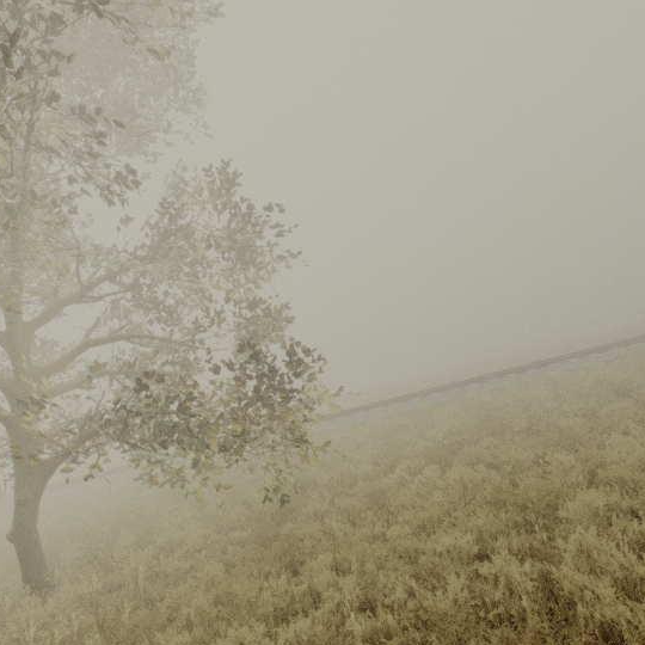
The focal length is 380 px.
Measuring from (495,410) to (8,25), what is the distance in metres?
17.5

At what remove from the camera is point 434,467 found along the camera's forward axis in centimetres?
914

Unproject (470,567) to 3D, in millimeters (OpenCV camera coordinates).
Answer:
(1949, 3270, 4942)

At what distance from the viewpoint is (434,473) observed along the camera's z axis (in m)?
8.43

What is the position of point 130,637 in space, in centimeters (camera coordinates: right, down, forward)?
(-273, 449, 510)

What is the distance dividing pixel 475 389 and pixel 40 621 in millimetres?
19216

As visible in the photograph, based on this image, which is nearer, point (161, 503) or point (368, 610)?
point (368, 610)

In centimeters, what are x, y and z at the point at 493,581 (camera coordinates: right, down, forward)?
(209, 318, 456)

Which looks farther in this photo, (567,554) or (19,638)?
(19,638)

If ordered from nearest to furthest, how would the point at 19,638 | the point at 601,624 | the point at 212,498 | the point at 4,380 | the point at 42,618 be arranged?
the point at 601,624
the point at 19,638
the point at 42,618
the point at 4,380
the point at 212,498

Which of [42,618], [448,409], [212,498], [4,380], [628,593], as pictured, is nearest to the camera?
[628,593]

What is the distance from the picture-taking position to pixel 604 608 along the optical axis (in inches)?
134

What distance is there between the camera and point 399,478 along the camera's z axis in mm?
9051

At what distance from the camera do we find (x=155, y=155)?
35.6 ft

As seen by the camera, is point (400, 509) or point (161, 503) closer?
point (400, 509)

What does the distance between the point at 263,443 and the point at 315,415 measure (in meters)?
1.45

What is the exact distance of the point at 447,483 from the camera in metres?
8.01

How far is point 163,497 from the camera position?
13.1 meters

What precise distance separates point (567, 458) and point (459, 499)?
7.27 ft

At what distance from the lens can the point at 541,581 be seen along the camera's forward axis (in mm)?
4397

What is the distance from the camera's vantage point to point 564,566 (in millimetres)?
4015

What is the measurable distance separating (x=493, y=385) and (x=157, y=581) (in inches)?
716

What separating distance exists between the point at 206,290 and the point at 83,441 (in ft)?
13.5
